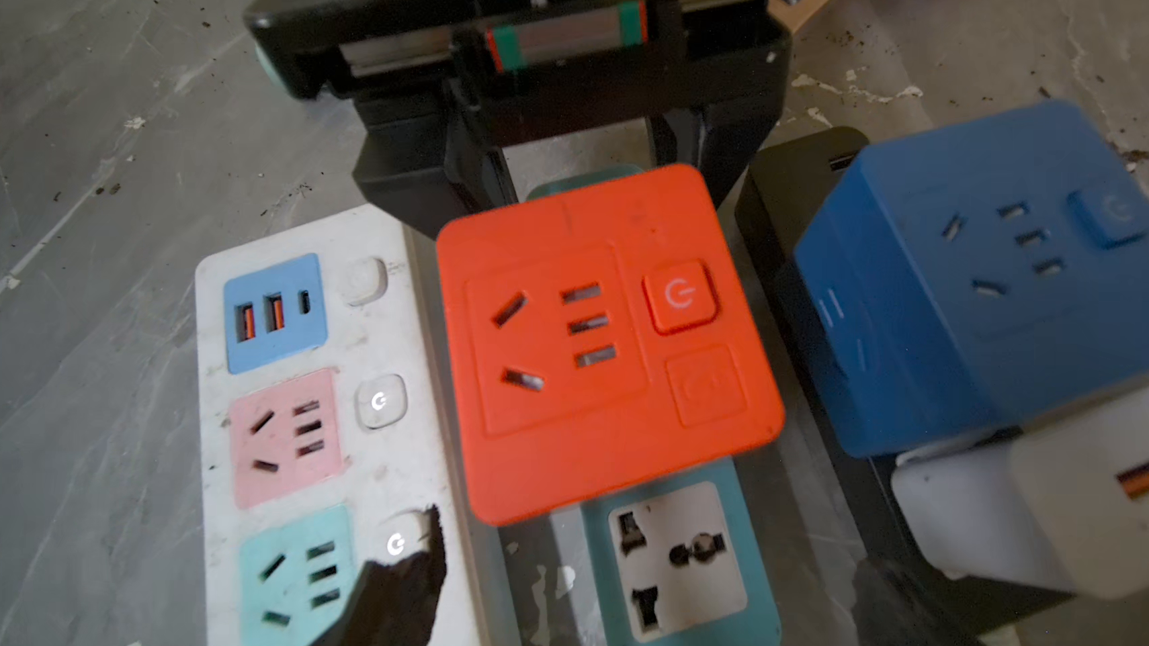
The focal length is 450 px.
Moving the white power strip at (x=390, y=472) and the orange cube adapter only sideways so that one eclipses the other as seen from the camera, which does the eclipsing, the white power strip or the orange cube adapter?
The orange cube adapter
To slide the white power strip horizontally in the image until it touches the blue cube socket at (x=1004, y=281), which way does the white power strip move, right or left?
Right
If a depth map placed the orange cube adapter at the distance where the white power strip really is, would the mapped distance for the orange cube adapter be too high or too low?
Too high
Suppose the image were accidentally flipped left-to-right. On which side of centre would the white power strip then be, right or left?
Right
